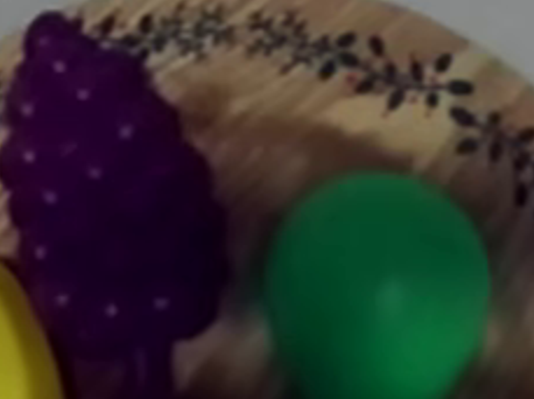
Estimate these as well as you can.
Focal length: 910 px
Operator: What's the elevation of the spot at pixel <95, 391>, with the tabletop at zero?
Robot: 0.0 cm
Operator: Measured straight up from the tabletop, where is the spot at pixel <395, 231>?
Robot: 6.3 cm
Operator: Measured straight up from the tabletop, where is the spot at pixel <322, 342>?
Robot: 5.6 cm
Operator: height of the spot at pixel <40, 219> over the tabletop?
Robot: 4.7 cm
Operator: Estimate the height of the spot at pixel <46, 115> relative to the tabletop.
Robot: 4.5 cm
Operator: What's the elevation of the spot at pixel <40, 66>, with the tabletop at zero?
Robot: 4.2 cm
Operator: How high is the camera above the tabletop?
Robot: 28.4 cm
